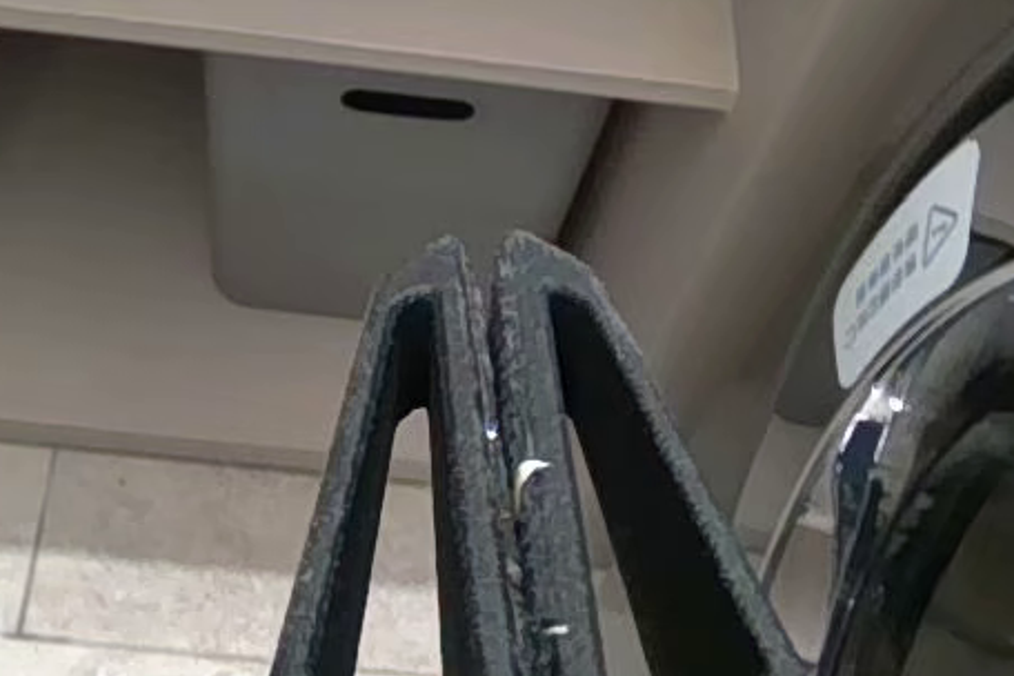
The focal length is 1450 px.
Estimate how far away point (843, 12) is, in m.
0.575
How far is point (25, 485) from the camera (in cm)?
101.8
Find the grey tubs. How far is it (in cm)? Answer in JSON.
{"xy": [359, 174], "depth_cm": 91.1}
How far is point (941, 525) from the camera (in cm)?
45.4
